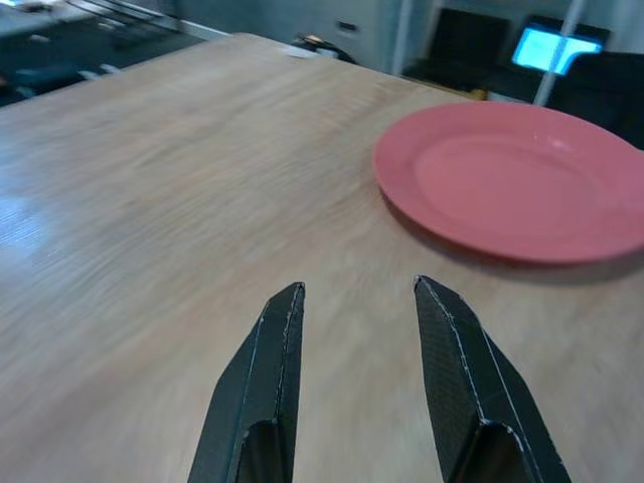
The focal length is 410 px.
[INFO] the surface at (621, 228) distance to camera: 27.1 cm
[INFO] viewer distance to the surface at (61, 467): 18.5 cm
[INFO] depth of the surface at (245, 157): 37.8 cm
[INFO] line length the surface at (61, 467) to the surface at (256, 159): 26.4 cm
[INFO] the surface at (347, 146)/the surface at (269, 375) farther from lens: The surface at (347, 146)
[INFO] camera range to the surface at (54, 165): 38.1 cm
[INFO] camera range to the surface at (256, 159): 37.3 cm
